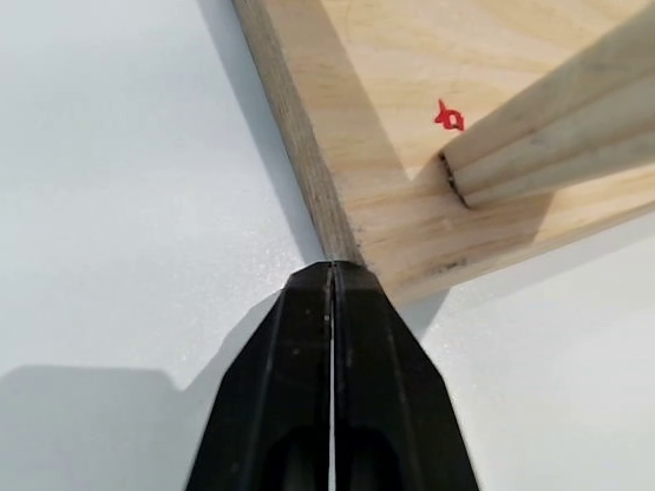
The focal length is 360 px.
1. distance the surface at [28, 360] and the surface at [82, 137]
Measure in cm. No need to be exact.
7 cm
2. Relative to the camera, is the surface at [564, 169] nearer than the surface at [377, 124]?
yes
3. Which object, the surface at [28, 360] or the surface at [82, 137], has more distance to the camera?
the surface at [82, 137]
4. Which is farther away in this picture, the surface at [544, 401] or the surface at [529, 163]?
the surface at [544, 401]
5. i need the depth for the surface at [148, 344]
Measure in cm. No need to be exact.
10 cm
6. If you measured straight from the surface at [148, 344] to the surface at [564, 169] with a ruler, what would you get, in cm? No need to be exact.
11 cm
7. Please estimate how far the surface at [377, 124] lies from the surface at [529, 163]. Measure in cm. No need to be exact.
4 cm
